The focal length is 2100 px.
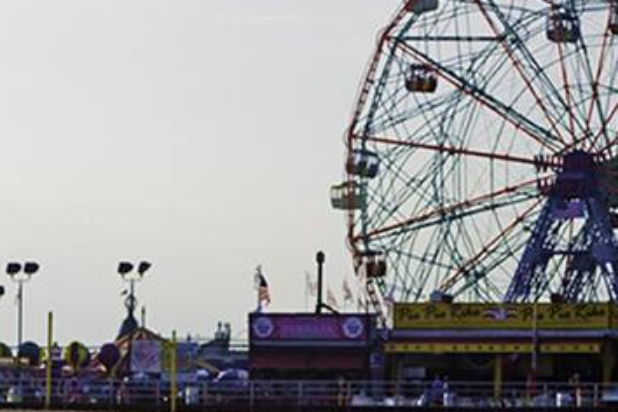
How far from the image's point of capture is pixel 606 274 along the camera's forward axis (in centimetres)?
5904

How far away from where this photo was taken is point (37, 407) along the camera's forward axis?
5017 centimetres

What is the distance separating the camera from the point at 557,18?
5606 centimetres

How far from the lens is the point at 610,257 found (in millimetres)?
58341

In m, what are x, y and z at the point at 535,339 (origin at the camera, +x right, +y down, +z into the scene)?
(6.23, 3.68, 57.72)

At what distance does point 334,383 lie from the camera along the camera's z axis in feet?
169

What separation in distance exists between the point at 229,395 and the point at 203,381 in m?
5.56

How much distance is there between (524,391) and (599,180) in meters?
6.65

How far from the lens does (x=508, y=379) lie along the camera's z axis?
60.0m

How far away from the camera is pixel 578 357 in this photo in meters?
58.9

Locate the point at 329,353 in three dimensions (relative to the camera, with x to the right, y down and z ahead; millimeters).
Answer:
(595, 4387, 62472)

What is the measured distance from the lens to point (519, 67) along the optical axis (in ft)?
187

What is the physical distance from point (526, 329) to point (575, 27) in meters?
8.68

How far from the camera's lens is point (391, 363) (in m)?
61.3

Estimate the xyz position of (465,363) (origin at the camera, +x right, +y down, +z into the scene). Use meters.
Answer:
(4.52, 4.57, 60.67)

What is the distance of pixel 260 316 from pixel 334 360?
8.32 feet

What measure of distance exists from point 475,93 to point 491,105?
555 mm

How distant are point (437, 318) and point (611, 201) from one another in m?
6.41
